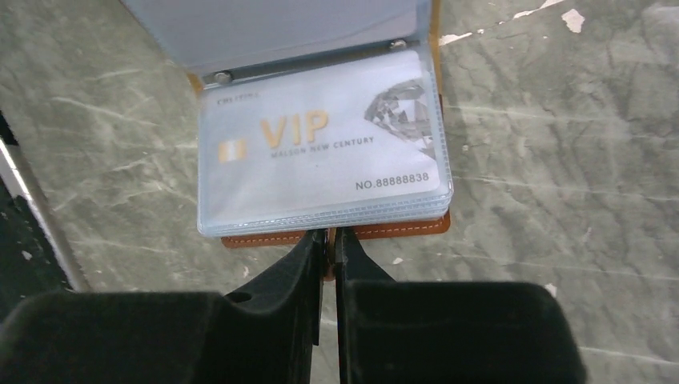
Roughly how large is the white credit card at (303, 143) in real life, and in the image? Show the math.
Physical span ≈ 8.6 cm
Edges: (199, 163), (428, 120)
Apparent span = √((428 - 199)² + (163 - 120)²) = 233 px
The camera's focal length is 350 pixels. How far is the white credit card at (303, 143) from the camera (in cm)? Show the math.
Depth = focal length × physical span / apparent span = 350 × 8.6 / 233 = 12.9 cm
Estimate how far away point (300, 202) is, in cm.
12.2
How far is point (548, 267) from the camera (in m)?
0.152
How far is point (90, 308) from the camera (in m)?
0.033
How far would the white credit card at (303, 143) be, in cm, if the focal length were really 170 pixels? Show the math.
Depth = focal length × physical span / apparent span = 170 × 8.6 / 233 = 6.3 cm
